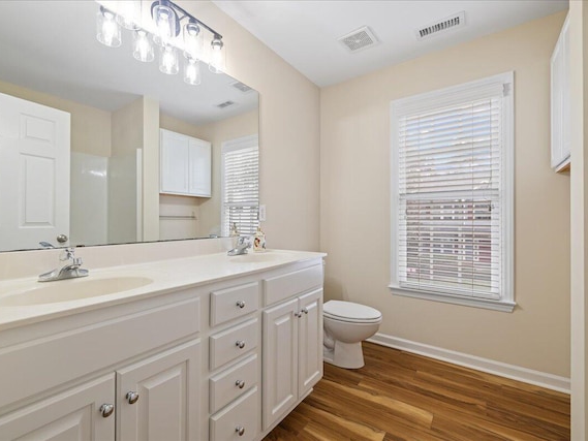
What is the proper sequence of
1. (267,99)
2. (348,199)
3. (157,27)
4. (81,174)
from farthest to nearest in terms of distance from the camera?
(348,199)
(267,99)
(157,27)
(81,174)

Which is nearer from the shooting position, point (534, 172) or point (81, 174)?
point (81, 174)

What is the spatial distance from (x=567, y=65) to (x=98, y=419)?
2539mm

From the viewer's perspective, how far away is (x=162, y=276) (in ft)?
3.67

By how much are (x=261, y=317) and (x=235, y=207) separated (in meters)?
0.90

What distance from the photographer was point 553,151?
1862mm

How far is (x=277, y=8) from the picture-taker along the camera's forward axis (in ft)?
6.03

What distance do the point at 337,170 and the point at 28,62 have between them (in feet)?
7.53

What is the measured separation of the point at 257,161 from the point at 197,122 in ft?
1.70

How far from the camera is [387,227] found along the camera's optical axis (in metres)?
2.54

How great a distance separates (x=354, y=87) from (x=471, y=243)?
5.68 ft

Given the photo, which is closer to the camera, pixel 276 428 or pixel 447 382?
pixel 276 428

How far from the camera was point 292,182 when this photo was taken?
251 centimetres

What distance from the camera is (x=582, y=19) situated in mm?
1214

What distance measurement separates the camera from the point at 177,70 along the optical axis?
5.21 ft

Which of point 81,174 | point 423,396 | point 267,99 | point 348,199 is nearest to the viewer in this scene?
point 81,174

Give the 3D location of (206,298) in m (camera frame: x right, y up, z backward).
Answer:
(-0.34, -0.30, -1.06)

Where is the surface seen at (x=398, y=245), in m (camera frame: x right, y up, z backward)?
(0.91, -0.22, -2.49)

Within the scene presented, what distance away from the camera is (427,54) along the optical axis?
237cm

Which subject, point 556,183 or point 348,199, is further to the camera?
point 348,199

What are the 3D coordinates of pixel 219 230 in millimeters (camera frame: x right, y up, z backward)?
(-508, -70, -1879)

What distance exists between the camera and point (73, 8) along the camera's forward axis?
1.18m

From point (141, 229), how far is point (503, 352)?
2.57 meters
